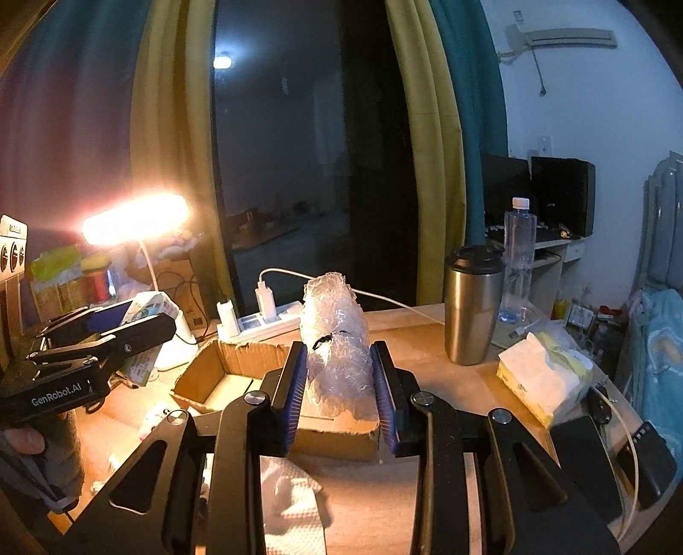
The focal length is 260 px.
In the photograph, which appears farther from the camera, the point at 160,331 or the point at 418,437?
the point at 160,331

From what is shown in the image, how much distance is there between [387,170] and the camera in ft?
2.983

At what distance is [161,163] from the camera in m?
0.491

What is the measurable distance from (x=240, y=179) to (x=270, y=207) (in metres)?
0.140

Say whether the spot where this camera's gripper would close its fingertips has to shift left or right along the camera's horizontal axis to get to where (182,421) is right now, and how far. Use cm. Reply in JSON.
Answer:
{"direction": "left", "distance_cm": 4.9}

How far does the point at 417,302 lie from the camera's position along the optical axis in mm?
1006

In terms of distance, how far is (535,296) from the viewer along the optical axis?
45.53 inches

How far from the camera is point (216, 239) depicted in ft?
1.889

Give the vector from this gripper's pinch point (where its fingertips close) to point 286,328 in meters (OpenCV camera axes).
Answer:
(-0.101, 0.061, 0.376)

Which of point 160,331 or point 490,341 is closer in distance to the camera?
point 160,331

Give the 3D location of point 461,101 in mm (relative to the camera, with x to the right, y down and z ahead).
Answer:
(468, -671, 749)

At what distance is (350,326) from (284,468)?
0.659 ft

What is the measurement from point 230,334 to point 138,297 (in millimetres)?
310

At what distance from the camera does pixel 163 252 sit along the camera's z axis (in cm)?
49.0

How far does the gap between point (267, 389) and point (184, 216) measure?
0.328 metres

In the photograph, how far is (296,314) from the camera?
0.522 meters

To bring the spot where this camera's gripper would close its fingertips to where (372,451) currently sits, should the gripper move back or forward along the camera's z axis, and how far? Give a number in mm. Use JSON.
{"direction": "forward", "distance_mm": 88}

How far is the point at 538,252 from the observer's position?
3.452ft

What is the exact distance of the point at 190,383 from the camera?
0.305 meters

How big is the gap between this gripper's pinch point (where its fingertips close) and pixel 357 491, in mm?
190

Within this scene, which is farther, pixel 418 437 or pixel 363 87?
pixel 363 87

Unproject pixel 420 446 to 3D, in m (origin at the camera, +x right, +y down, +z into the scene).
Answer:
(0.025, 0.050, 0.065)

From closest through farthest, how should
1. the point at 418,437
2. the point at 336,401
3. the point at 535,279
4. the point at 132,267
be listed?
the point at 418,437 < the point at 336,401 < the point at 132,267 < the point at 535,279

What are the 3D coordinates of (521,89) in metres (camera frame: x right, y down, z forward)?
(1.358, -1.398, 1.192)

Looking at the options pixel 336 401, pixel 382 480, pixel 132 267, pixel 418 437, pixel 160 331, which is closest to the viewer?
pixel 418 437

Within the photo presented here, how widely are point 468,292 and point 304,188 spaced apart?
0.686 metres

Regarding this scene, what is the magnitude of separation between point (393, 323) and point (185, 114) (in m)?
0.690
